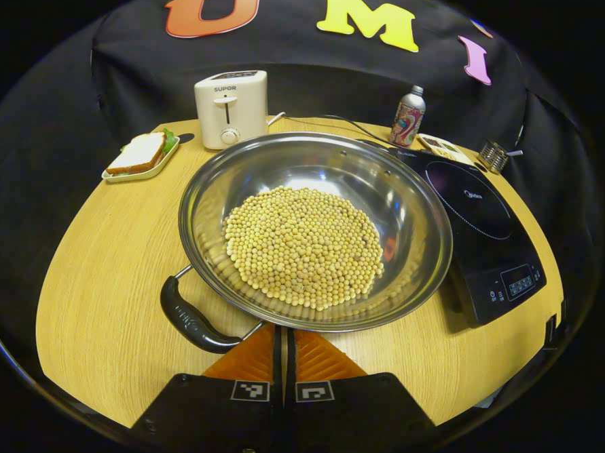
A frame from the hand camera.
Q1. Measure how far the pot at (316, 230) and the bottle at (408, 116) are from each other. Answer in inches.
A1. 15.3

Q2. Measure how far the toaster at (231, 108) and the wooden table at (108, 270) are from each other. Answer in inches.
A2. 12.4

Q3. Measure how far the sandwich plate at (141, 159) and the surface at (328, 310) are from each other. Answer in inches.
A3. 14.5

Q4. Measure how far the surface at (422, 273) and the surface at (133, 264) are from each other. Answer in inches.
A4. 11.4

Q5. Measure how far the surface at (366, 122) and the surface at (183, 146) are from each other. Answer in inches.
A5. 22.2

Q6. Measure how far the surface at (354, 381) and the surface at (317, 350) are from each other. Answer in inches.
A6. 1.6

